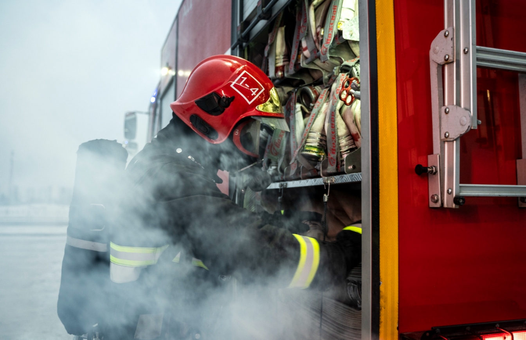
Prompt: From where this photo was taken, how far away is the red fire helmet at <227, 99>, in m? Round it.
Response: 1.2

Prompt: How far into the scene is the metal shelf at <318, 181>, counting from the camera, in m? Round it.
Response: 1.3

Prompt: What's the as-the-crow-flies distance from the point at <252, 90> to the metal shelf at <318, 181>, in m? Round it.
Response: 0.4

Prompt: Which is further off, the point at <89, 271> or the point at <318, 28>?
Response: point at <318, 28>

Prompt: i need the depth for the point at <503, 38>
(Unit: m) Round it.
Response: 0.9

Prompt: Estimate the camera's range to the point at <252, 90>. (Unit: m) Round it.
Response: 1.2

